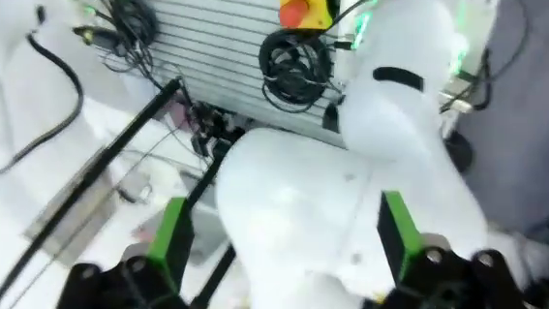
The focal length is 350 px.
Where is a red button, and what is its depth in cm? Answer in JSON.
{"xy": [293, 12], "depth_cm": 49.8}
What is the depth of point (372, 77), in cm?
38.2
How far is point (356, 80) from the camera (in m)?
0.395
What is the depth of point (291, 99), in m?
0.714
